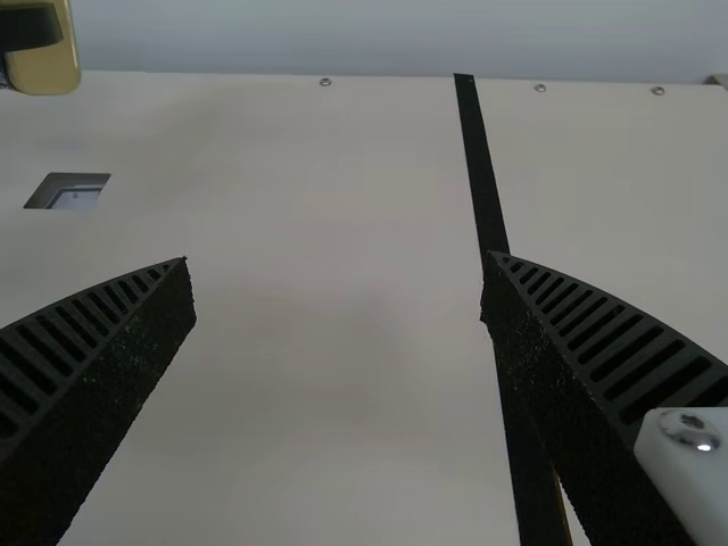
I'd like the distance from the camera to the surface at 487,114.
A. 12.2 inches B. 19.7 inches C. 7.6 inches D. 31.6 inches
B.
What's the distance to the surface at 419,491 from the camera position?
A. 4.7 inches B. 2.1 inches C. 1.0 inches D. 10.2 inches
D.
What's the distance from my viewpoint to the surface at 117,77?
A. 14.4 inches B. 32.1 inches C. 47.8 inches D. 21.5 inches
D.
